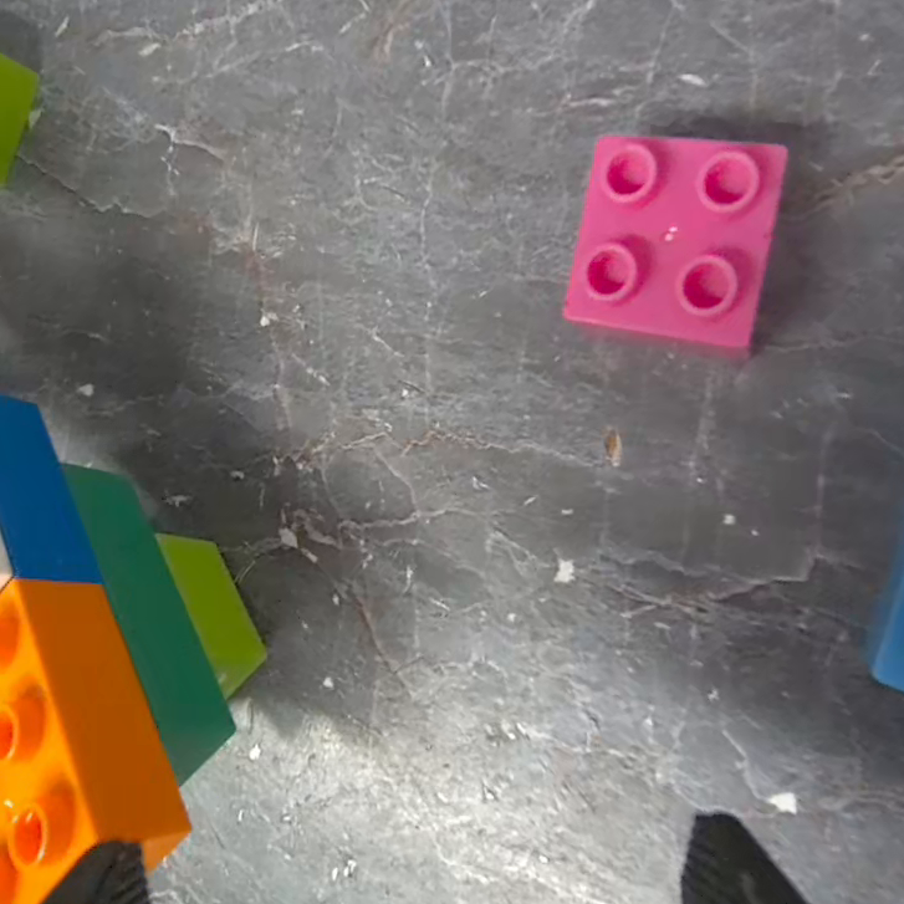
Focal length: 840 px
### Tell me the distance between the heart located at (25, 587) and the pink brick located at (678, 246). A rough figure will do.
Straight line: 12 centimetres.

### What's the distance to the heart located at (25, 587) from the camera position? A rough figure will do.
About 14 centimetres.

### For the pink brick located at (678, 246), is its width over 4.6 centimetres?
nope

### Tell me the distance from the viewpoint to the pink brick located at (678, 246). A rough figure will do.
I'd estimate 14 centimetres.

